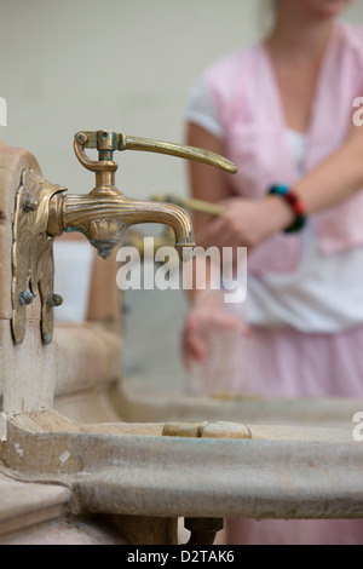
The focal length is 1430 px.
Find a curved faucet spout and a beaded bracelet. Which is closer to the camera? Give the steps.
Curved faucet spout: pixel (115, 219), depth ≈ 139.4 cm
Beaded bracelet: pixel (293, 205), depth ≈ 225.6 cm
Comparison: 139.4 < 225.6
Answer: curved faucet spout
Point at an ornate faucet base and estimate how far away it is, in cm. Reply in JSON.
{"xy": [33, 256], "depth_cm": 141.2}
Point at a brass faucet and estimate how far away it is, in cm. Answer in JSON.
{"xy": [85, 218], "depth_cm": 139.6}
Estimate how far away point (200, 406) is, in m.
2.164
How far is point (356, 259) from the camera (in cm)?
244.4
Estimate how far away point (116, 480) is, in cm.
129.2
